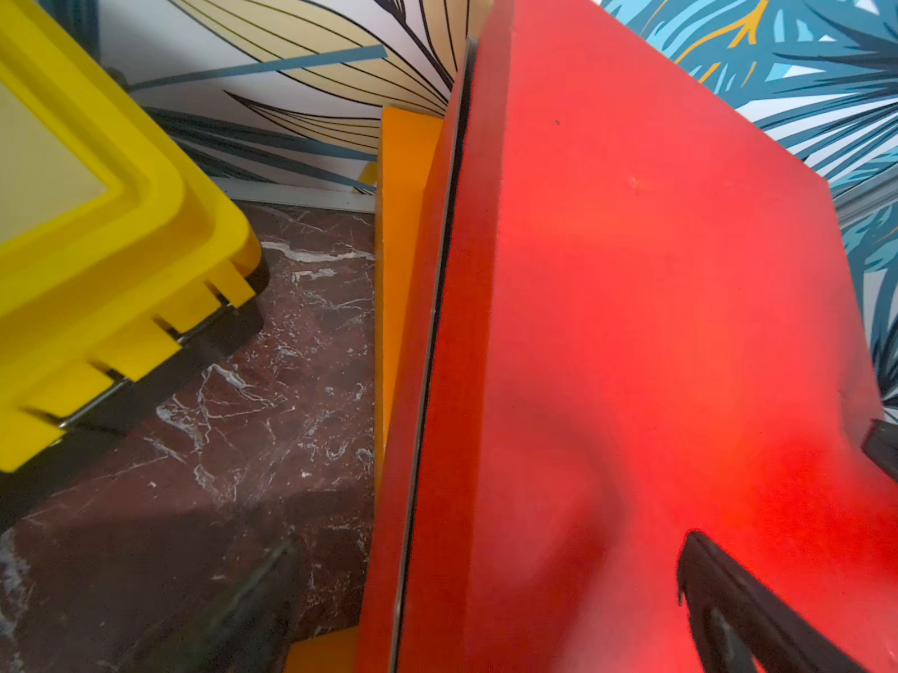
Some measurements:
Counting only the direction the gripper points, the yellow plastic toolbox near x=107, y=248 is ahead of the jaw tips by 91 mm.
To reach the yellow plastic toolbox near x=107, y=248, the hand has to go left.
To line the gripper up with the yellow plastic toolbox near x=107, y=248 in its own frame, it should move 159 mm to the left and 48 mm up.
